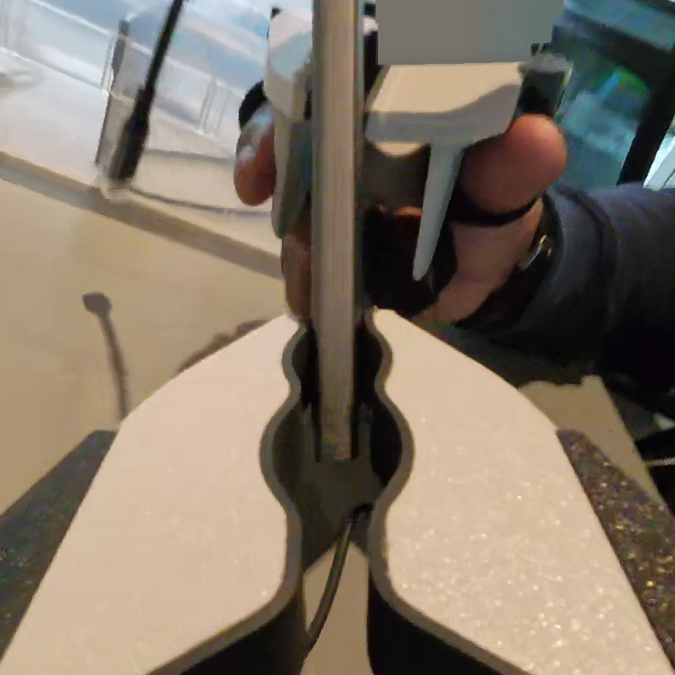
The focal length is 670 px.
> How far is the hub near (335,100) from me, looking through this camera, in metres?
0.12 metres or so.
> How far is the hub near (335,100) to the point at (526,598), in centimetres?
Looks like 8 centimetres.
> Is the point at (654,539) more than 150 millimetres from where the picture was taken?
no
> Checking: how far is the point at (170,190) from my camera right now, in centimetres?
Roughly 38 centimetres.
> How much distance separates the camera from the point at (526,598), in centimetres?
7 centimetres or so.
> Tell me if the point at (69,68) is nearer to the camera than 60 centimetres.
yes
